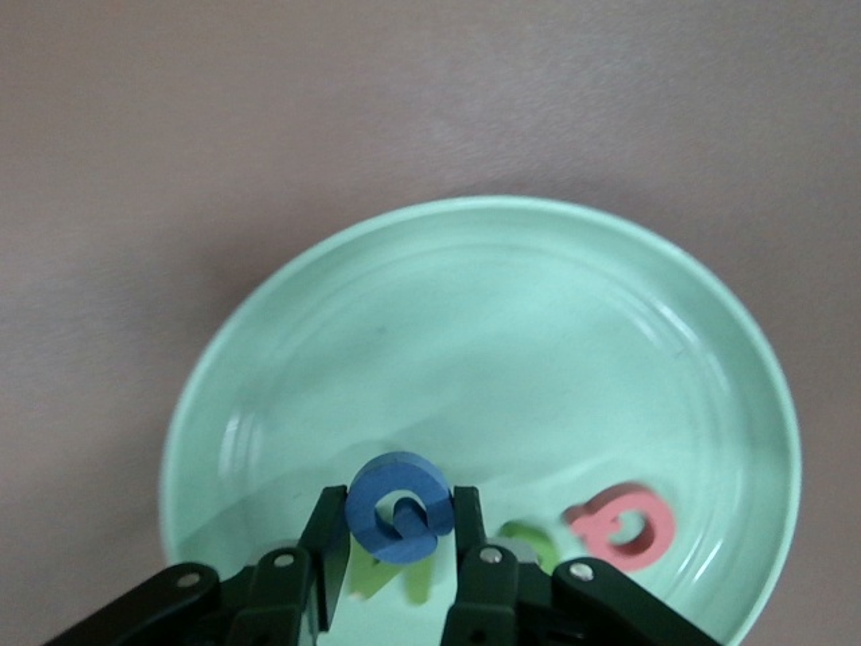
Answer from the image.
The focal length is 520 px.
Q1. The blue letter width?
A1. It measures about 3.1cm.

